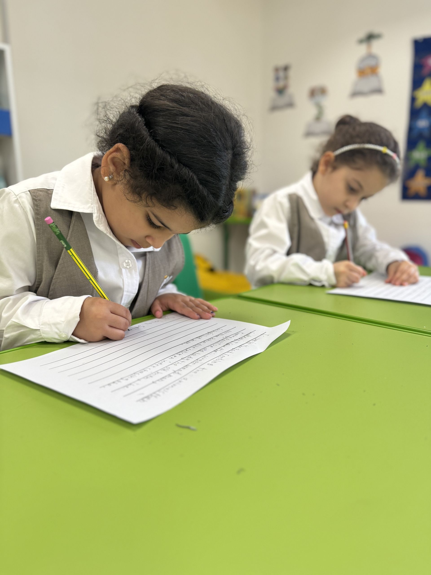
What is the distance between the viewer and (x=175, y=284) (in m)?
1.21

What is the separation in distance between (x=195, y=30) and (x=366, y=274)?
1.97m

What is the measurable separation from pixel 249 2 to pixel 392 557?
3.15 metres

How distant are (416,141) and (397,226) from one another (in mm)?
475

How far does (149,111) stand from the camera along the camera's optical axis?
0.54 meters

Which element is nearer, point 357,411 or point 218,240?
point 357,411

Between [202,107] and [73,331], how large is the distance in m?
0.36

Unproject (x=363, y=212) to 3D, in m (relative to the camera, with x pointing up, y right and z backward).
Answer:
(0.47, 0.92, -2.47)

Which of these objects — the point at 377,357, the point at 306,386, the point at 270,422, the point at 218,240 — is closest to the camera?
the point at 270,422

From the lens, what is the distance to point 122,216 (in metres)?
0.62

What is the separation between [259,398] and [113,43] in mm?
2061

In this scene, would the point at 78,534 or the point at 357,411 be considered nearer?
the point at 78,534

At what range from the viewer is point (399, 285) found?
999 mm

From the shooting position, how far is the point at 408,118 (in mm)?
2221

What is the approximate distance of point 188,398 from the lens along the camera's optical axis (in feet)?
1.32

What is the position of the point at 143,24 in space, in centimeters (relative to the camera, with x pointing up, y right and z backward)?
(135, -37, -204)

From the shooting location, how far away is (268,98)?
2.80 meters

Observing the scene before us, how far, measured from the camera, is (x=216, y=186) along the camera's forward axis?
548 mm

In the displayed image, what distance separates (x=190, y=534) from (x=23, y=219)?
52cm

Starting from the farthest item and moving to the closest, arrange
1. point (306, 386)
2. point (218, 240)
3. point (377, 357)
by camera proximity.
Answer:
point (218, 240)
point (377, 357)
point (306, 386)

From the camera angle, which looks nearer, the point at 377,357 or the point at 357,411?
the point at 357,411

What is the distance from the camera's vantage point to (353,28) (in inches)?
91.7

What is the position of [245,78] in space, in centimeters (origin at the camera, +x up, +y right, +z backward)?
(142, 20, -271)
